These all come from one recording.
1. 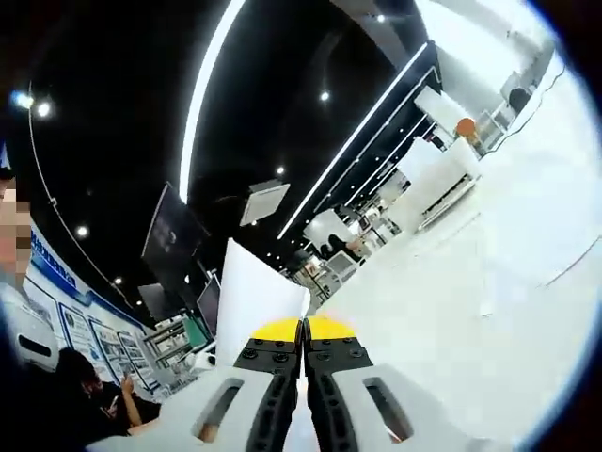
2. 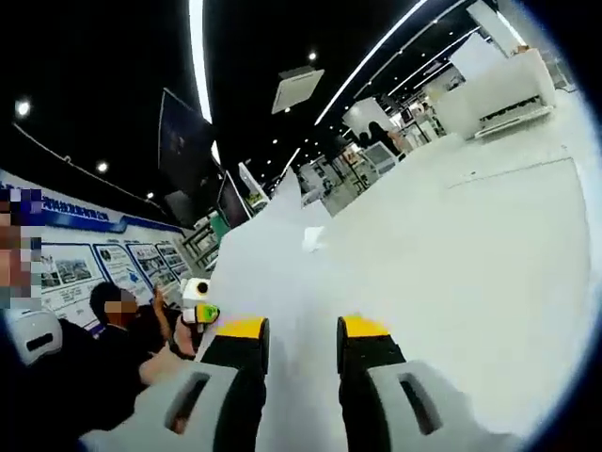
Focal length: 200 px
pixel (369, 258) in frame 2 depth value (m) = 0.27
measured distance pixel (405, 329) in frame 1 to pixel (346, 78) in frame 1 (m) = 3.65
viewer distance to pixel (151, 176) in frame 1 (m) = 1.93
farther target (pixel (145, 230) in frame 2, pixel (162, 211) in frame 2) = pixel (162, 211) in frame 2
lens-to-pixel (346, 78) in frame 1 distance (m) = 2.60
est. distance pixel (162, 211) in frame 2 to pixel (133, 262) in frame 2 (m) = 2.69
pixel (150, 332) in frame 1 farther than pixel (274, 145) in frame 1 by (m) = 0.78
